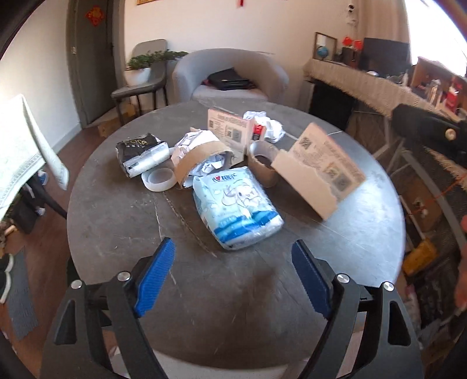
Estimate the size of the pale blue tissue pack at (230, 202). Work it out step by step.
Actual size: about 6.8 cm
Edge pixels: (211, 173), (257, 242)
Size in the image = sqrt((257 - 211)^2 + (242 - 173)^2) = 83 px
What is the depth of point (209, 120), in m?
0.226
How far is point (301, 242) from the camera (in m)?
0.102
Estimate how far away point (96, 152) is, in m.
0.221
